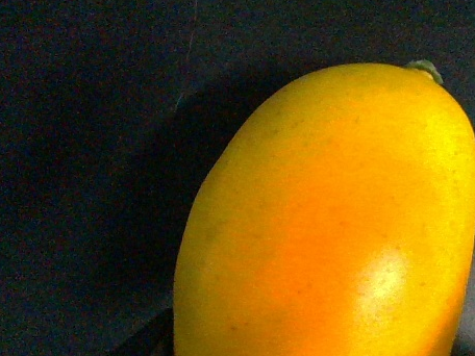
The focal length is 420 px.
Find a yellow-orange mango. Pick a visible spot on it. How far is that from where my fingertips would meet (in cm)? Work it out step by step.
Where the fingertips would meet: pixel (330, 319), depth ≈ 10.0 cm
Yellow-orange mango: pixel (329, 210), depth ≈ 6.6 cm
Ahead = object depth − fingertip depth = 6.6 − 10.0 = -3.4 cm
Right of the fingertips ≈ -0.3 cm
Down from the fingertips ≈ -2.5 cm
Total distance = √(ahead² + right² + down²) = √((-3.4)² + (-0.3)² + (-2.5)²) = 4.2 cm
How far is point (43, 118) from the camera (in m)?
0.117
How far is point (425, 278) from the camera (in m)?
0.069
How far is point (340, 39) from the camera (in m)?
0.109
